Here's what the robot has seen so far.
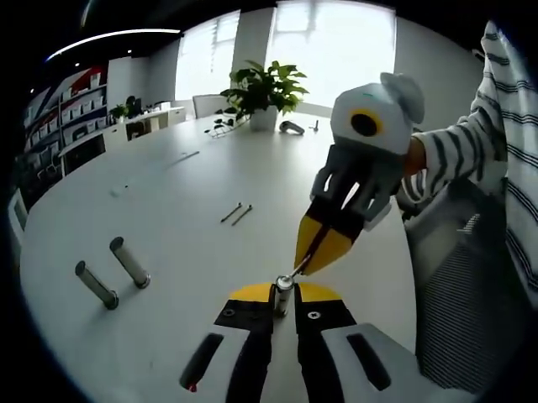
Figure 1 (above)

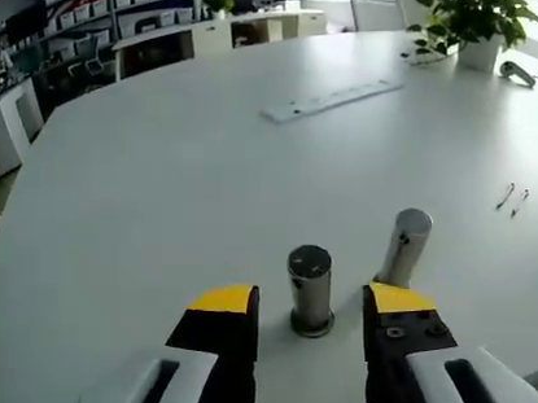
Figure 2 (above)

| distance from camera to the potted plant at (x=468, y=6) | 45.3 centimeters |
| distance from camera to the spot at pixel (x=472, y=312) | 13.5 centimeters |
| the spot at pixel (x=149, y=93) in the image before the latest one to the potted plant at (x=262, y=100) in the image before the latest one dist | 506.4 centimeters |
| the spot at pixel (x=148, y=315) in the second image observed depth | 16.7 centimeters |
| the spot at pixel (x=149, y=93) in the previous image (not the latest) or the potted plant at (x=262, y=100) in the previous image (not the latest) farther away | the spot at pixel (x=149, y=93) in the previous image (not the latest) |
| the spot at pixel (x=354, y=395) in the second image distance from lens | 11.7 centimeters |
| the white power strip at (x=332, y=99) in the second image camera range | 40.8 centimeters |
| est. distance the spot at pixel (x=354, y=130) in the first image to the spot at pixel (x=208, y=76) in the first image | 365.5 centimeters |
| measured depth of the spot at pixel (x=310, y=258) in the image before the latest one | 14.4 centimeters |
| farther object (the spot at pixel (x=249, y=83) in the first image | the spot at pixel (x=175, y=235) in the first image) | the spot at pixel (x=249, y=83) in the first image |
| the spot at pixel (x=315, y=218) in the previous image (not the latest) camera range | 15.3 centimeters |
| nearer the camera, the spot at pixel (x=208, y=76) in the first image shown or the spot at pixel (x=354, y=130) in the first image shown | the spot at pixel (x=354, y=130) in the first image shown |
